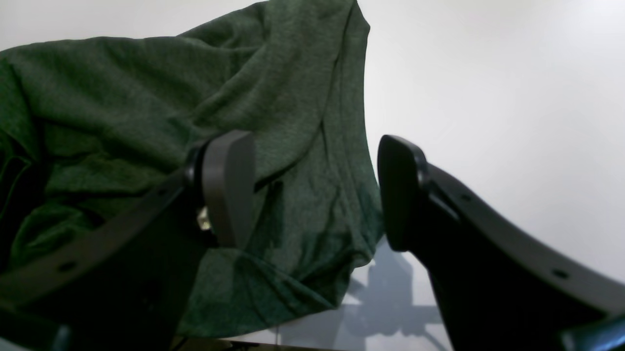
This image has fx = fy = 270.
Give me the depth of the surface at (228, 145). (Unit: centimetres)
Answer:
8.5 centimetres.
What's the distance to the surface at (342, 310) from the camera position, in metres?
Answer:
0.201 metres.
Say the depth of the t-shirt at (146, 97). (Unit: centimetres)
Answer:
20.0 centimetres.
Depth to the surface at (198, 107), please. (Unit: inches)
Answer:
7.8 inches.
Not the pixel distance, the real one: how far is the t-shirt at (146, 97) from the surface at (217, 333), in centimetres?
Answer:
18.4 centimetres.
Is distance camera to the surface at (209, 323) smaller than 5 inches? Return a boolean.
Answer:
False
